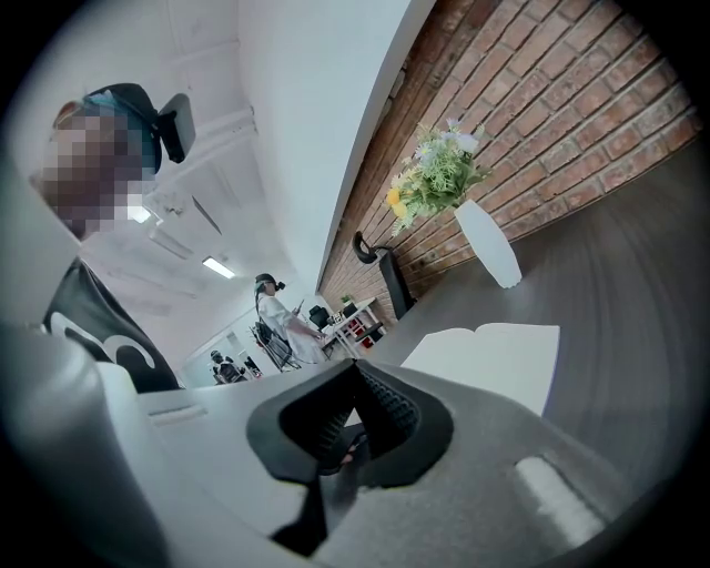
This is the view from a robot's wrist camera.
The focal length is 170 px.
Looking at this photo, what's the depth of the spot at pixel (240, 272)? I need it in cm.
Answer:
Roughly 380.6 centimetres from the viewpoint.
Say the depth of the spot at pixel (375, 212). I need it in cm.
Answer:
Somewhere near 88.6 centimetres.
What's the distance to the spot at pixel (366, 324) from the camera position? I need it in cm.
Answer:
164.5 centimetres or so.
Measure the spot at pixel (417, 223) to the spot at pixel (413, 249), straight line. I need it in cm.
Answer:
It comes to 15.4 centimetres.
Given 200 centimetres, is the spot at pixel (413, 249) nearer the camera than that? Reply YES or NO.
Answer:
YES.
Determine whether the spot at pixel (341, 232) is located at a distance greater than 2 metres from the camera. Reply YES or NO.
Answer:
NO.
